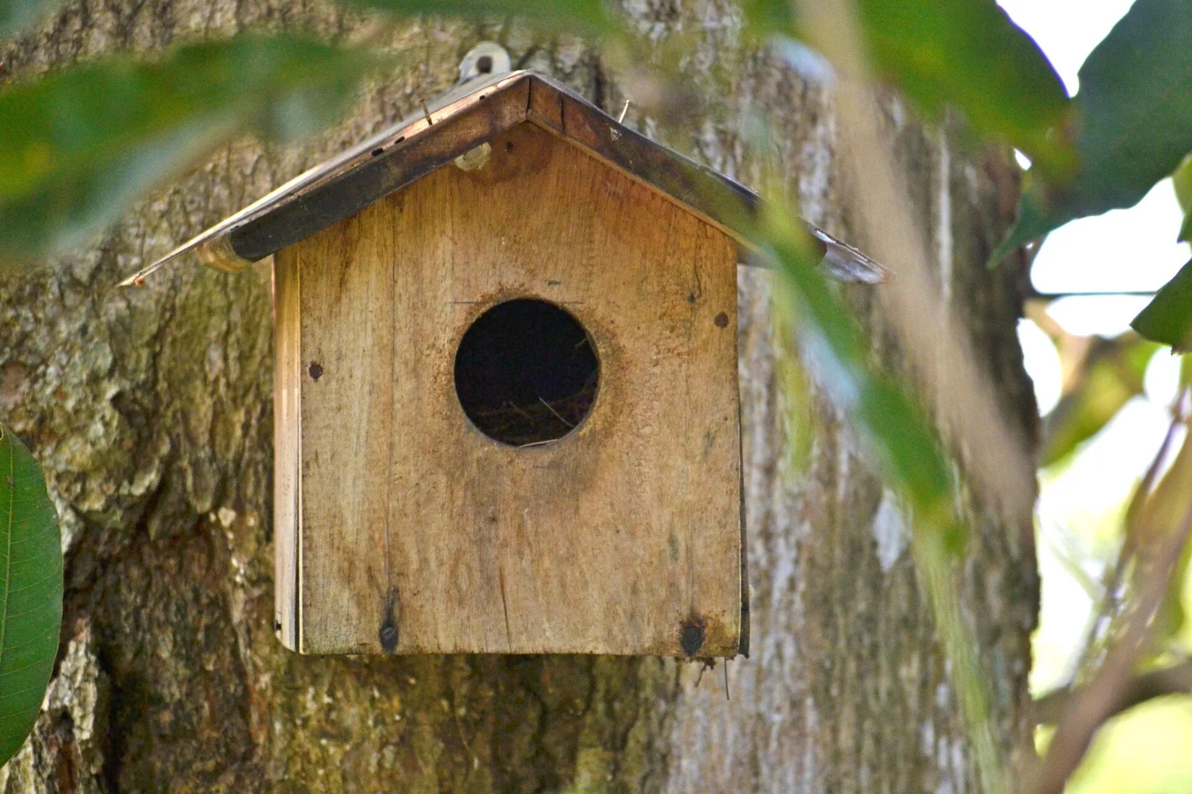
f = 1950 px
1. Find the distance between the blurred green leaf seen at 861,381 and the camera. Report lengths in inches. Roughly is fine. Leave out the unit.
16
